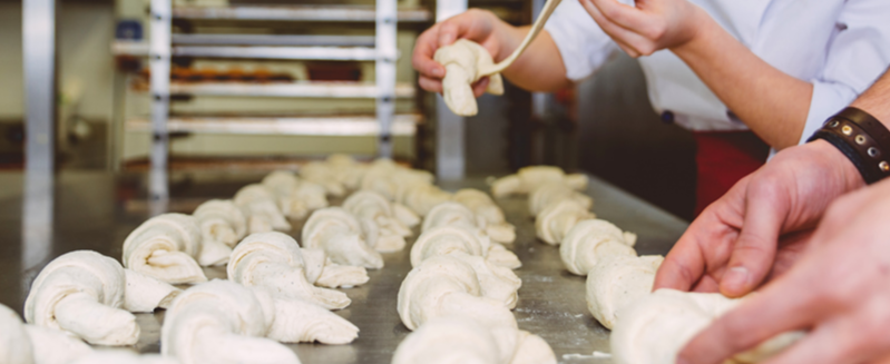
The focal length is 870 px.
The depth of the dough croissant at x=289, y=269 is 620 millimeters.
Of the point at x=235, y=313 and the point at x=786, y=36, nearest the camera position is the point at x=235, y=313.
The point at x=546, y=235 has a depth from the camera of 885 millimeters.
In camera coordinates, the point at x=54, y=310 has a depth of 550 millimeters.
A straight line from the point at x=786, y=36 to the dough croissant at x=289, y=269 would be 524 millimeters long.
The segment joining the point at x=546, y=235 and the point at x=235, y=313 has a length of 437 millimeters.
